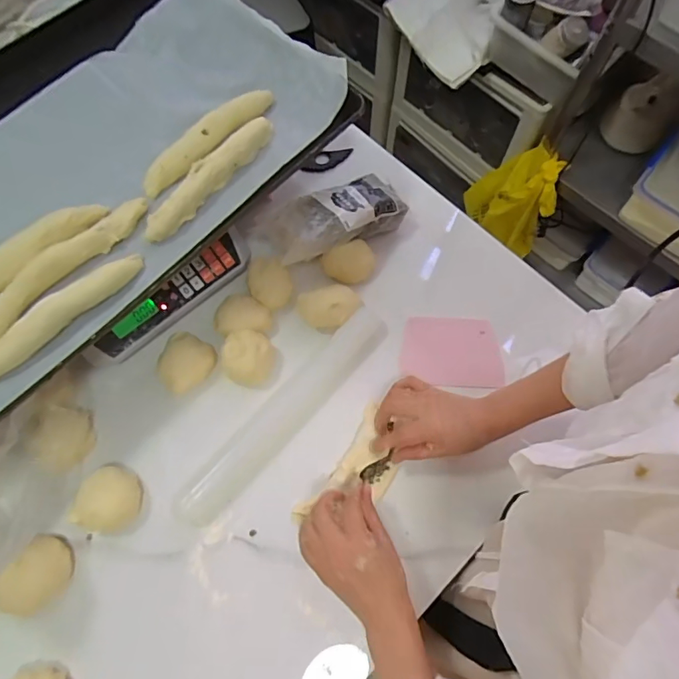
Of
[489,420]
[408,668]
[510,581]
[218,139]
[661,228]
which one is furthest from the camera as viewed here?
[661,228]

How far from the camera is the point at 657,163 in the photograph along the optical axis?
41.34 inches

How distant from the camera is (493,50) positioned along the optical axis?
1123 mm

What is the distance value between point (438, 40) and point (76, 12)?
2.714 feet

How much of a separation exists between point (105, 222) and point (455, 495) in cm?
49.0

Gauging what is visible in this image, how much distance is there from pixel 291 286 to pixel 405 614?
0.39m

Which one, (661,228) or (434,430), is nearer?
(434,430)

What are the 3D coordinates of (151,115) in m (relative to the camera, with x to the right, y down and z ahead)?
(-0.250, -0.298, 0.637)

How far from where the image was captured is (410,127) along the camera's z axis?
5.019ft

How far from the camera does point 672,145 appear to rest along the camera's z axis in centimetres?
107.4

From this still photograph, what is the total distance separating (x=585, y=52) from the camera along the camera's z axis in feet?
3.34

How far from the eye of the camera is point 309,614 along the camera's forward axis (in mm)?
499

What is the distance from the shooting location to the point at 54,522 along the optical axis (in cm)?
52.4

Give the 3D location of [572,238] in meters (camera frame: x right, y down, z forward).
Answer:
(0.691, -0.299, 1.422)

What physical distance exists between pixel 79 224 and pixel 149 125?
19.6 centimetres

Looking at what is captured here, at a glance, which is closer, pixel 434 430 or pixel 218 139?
pixel 434 430

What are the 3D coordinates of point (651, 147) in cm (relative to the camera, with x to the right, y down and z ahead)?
(77.5, -47.8, 119.2)

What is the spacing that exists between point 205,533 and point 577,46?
1.17 meters

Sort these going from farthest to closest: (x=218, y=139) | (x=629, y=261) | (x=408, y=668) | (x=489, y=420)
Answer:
(x=629, y=261) > (x=218, y=139) > (x=489, y=420) > (x=408, y=668)

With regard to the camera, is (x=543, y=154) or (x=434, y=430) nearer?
(x=434, y=430)

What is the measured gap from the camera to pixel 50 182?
24.23 inches

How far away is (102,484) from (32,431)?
3.74 inches

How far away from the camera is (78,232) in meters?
0.53
